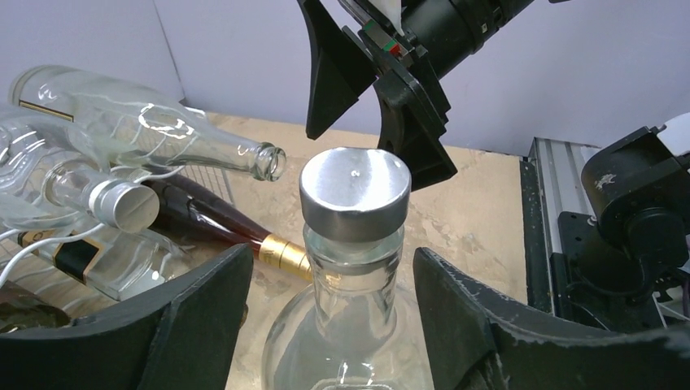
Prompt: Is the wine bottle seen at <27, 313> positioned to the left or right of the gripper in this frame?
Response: left

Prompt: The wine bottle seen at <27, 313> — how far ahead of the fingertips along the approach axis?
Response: 3 cm

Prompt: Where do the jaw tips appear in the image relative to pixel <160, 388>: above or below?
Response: above

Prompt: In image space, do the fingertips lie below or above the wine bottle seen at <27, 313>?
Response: above

